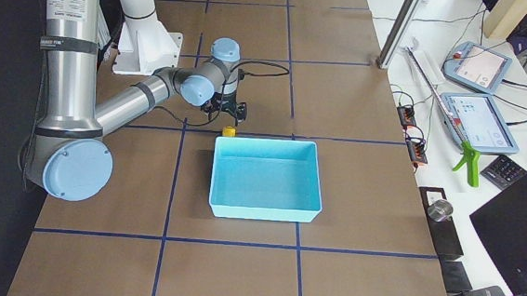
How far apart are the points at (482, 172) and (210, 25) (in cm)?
126.3
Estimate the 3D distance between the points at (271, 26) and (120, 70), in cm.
71.7
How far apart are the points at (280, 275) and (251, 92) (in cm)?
69.6
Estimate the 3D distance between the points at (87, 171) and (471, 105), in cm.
151.3
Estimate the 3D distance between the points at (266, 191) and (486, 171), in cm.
84.0
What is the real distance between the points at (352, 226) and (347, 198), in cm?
9.3
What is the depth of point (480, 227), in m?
0.982
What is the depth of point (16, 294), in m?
0.934
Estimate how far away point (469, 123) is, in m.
1.367
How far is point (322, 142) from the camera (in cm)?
122.3
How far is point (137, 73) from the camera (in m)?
1.413
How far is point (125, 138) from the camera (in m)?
1.234
